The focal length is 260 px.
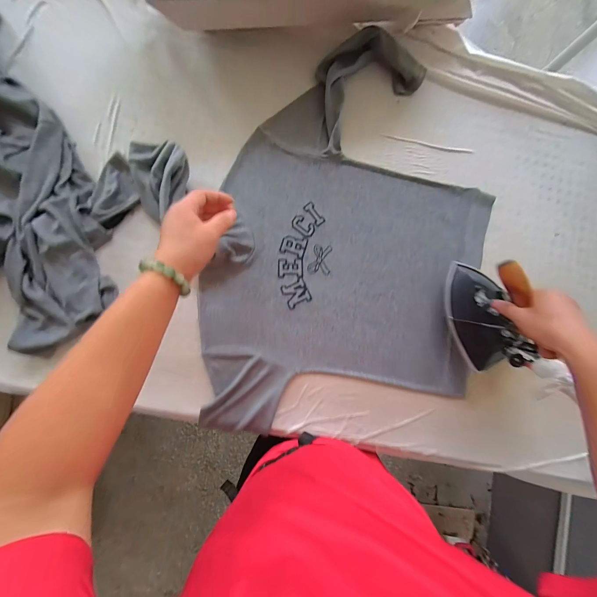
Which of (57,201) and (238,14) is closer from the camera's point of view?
(57,201)

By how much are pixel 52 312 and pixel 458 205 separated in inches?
32.78

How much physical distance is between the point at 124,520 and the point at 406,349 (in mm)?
1636

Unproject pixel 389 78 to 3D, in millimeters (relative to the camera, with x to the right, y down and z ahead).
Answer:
(198, -478, 565)

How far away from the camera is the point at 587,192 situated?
0.594 m

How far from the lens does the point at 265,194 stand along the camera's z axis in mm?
527

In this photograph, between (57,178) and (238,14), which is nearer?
(57,178)

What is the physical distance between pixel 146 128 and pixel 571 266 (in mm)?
953

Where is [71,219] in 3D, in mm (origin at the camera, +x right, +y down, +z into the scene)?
(-402, -140, 461)

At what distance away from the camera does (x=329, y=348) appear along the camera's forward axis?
0.523 meters

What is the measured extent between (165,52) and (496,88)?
732 mm

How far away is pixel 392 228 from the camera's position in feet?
1.822

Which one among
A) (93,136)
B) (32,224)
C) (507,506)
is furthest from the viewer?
(507,506)

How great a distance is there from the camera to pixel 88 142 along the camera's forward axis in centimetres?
50.6

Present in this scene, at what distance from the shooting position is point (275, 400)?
49.9 centimetres

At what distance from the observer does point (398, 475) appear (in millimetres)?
1419

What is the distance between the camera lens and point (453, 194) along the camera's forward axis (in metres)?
0.571

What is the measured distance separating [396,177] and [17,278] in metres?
0.747

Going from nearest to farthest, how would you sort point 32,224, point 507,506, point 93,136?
point 32,224 < point 93,136 < point 507,506

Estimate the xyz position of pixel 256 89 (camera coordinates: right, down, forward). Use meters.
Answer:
(-0.092, -0.457, 0.570)

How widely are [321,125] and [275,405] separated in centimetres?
57.7

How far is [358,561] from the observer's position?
228mm

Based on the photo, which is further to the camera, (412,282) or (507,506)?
(507,506)
